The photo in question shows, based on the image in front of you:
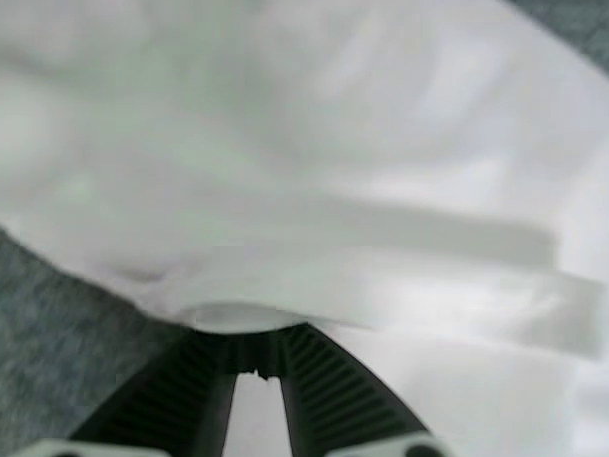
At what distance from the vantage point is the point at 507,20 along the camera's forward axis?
14.7 cm

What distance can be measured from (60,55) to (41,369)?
10.6 centimetres

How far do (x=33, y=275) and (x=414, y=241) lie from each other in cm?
12.5

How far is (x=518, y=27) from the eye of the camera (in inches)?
5.79

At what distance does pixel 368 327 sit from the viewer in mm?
136

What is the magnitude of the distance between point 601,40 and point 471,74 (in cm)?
4.3

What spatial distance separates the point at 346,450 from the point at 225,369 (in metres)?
0.036

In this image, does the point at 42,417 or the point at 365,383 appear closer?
the point at 365,383

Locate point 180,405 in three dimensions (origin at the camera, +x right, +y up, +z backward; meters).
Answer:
(-0.024, -0.035, -0.089)

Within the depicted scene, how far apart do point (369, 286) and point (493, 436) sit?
0.059 meters

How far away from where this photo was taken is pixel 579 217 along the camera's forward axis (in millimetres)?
145

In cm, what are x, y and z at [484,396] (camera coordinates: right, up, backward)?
(5.4, -5.1, -13.9)

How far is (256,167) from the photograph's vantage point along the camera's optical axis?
0.453 feet

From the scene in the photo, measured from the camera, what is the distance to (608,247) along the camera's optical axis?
145 millimetres

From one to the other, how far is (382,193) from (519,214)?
0.045m

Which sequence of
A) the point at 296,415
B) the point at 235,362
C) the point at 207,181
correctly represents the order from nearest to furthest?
the point at 296,415 < the point at 235,362 < the point at 207,181

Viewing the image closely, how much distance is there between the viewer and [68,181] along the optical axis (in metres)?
0.136

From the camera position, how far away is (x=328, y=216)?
0.449 ft

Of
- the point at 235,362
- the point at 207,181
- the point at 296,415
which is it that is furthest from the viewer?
the point at 207,181

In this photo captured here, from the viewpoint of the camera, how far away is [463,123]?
147mm

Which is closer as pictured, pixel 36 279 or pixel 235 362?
pixel 235 362

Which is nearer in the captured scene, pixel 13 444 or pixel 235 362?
pixel 235 362

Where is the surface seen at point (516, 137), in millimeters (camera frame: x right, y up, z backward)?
(68, 29, -147)
